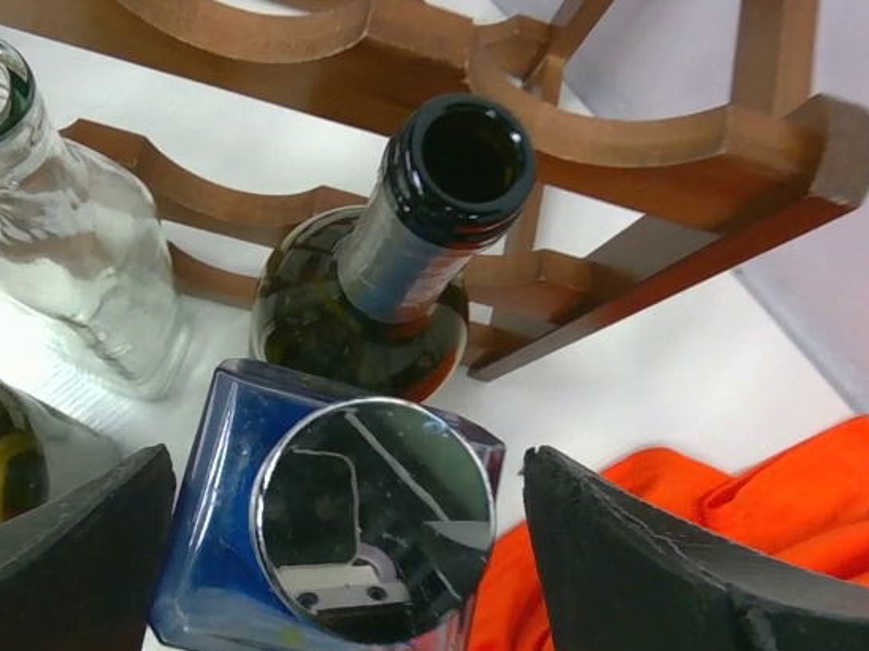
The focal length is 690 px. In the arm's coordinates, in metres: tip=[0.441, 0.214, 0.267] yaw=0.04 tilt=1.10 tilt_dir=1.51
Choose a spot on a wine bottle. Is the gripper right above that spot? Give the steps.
Wine bottle: pixel (359, 300)
Spot straight below the gripper: (346, 459)
Error right in the image ≈ 0.008 m
Error up in the image ≈ 0.045 m
Image right, in the arm's axes = (cos(yaw), sin(yaw)) = (cos(0.04), sin(0.04)) = (0.999, 0.040)
Image up, in the arm's axes = (-sin(yaw), cos(yaw)) = (-0.040, 0.999)
Move = error right · image right + error up · image up = 0.008 · (0.999, 0.040) + 0.045 · (-0.040, 0.999) = (0.006, 0.045) m
New position = tip + move = (0.441, 0.214) + (0.006, 0.045) = (0.447, 0.259) m
Distance to move = √(0.006² + 0.045²) = 0.045 m
Lined up (within 0.02 m)? 0.045 ≥ 0.02, so no
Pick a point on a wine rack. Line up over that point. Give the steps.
Wine rack: pixel (741, 173)
Spot straight below the gripper: (346, 459)
Error right in the image ≈ 0.104 m
Error up in the image ≈ 0.077 m
Image right, in the arm's axes = (cos(yaw), sin(yaw)) = (cos(0.04), sin(0.04)) = (0.999, 0.040)
Image up, in the arm's axes = (-sin(yaw), cos(yaw)) = (-0.040, 0.999)
Move = error right · image right + error up · image up = 0.104 · (0.999, 0.040) + 0.077 · (-0.040, 0.999) = (0.101, 0.081) m
New position = tip + move = (0.441, 0.214) + (0.101, 0.081) = (0.542, 0.295) m
Distance to move = √(0.101² + 0.081²) = 0.129 m
Lined up before moving (within 0.02 m)? 0.129 ≥ 0.02, so no
